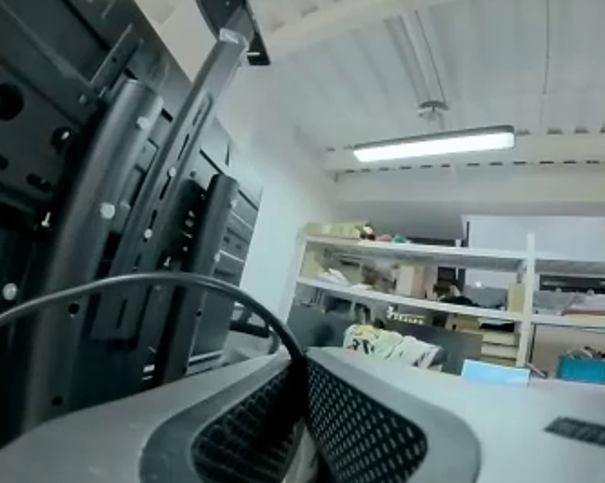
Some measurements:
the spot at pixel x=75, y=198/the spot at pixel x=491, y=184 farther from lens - the spot at pixel x=491, y=184
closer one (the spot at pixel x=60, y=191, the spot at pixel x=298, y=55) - the spot at pixel x=60, y=191
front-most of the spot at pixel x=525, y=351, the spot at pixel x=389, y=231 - the spot at pixel x=525, y=351
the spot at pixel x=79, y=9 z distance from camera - 0.21 m
